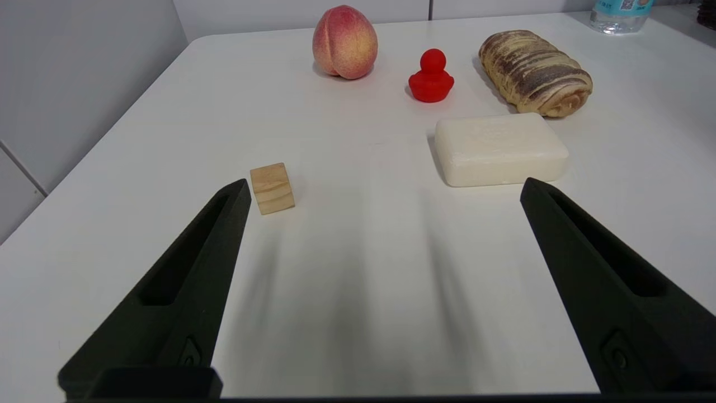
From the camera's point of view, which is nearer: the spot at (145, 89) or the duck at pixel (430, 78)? the duck at pixel (430, 78)
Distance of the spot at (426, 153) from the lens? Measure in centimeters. 30.5 centimeters
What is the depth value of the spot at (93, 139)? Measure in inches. 14.1 inches
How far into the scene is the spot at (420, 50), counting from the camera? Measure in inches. 18.9 inches
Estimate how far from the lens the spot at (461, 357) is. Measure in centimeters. 17.7 centimeters
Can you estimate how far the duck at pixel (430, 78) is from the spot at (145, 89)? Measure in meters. 0.363 meters
